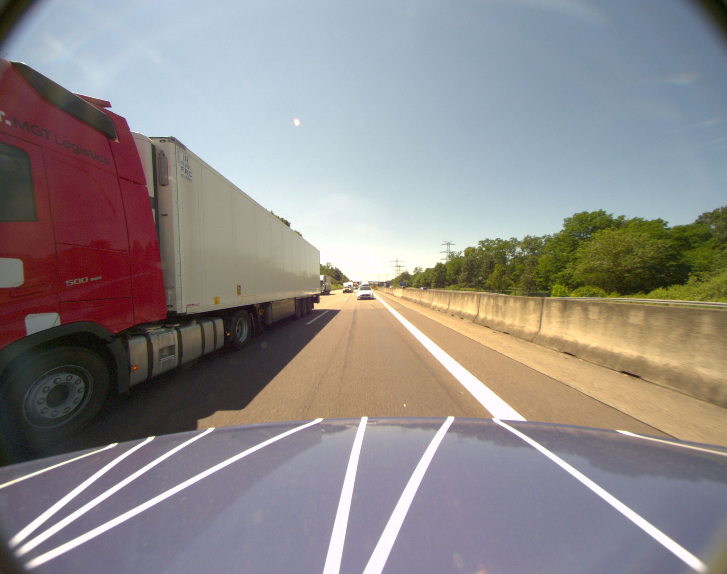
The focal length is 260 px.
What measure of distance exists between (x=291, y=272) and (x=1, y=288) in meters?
8.43

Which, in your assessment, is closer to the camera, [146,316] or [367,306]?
[146,316]

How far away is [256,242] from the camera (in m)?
7.23

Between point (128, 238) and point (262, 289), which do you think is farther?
point (262, 289)

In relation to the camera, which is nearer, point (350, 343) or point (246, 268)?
point (246, 268)

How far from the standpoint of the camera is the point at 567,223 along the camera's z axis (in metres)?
79.9

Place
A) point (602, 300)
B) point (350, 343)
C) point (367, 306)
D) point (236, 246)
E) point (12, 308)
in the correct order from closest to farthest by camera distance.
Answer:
point (12, 308), point (236, 246), point (350, 343), point (367, 306), point (602, 300)

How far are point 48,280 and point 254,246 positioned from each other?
4.79 metres

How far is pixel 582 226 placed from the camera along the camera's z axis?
7391 cm

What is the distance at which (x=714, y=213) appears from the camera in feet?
221

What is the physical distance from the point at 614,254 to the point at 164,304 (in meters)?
62.5

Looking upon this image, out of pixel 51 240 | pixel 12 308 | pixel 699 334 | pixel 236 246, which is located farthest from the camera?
pixel 236 246

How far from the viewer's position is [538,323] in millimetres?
6518

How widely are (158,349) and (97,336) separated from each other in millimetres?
1012

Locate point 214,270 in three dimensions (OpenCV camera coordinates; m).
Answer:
(-3.09, -0.40, 5.25)

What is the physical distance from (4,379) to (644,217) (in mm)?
101627

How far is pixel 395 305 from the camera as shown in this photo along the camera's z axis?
19591 millimetres

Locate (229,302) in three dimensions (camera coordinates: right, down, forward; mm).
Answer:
(-3051, 287, 5727)

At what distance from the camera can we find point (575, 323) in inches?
210

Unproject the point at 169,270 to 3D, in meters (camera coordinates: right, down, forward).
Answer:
(-3.29, -0.33, 4.30)

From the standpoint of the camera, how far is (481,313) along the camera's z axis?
9643 millimetres

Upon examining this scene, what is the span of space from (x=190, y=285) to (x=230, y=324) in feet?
5.55

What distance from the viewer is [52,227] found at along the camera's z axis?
258cm
